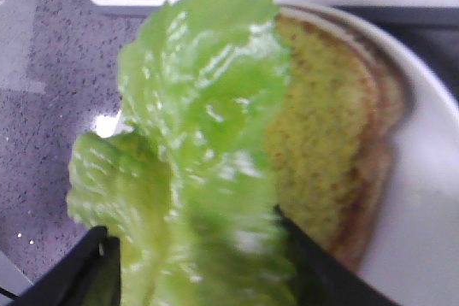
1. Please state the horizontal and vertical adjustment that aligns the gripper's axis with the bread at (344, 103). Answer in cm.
The alignment correction needed for the bread at (344, 103) in the tool frame is 5 centimetres right and 4 centimetres up.
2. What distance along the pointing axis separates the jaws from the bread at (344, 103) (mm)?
Roughly 29 millimetres.
